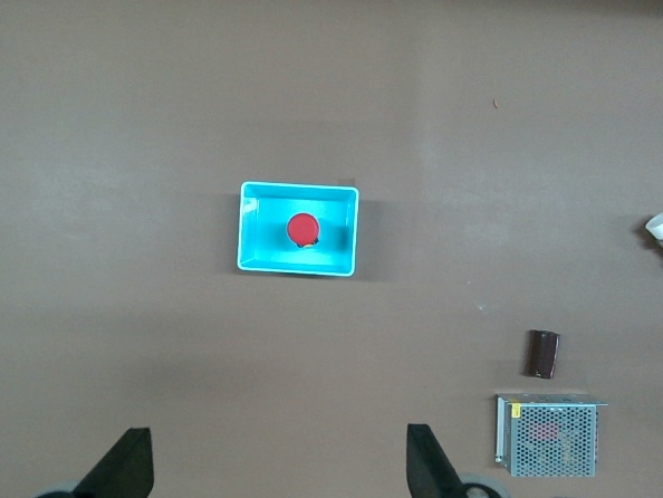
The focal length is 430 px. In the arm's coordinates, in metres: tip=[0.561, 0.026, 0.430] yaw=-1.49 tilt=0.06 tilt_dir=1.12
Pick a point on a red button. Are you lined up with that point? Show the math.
Red button: pixel (301, 228)
Spot straight below the gripper: (319, 299)
Offset right in the image ≈ -0.017 m
Offset up in the image ≈ 0.096 m
Image right, in the arm's axes = (cos(yaw), sin(yaw)) = (cos(-1.49), sin(-1.49)) = (0.081, -0.997)
Image up, in the arm's axes = (-sin(yaw), cos(yaw)) = (0.997, 0.081)
Move = offset right * image right + offset up * image up = -0.017 * (0.081, -0.997) + 0.096 * (0.997, 0.081) = (0.094, 0.025) m
Goal = tip + move = (0.561, 0.026) + (0.094, 0.025) = (0.655, 0.051) m
Length of the move = sqrt(0.094^2 + 0.025^2) = 0.097 m
Lined up (within 0.02 m)? 0.097 >= 0.02, so no
